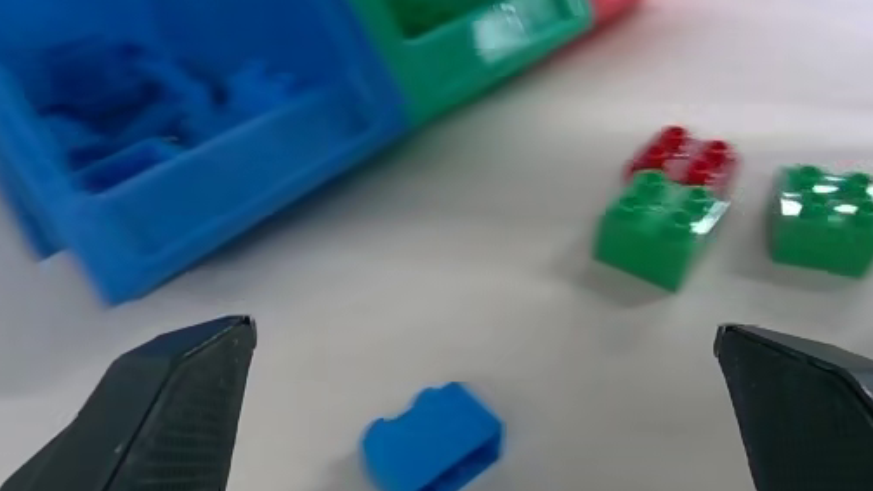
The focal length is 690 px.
To set a block down between the green block located at (653, 233) and the blue block located at (422, 455) in the image, which side of the blue block located at (422, 455) should it go on, left or right?
A) left B) right
Answer: B)
Would tapping the green block located at (653, 233) from the right move it closer to the middle of the image?
A) yes B) no
Answer: A)
If each object's y is its pixel distance from the top edge of the image, which is nearer zero, the green block located at (653, 233) or the blue block located at (422, 455)?
A) the green block B) the blue block
Answer: A)
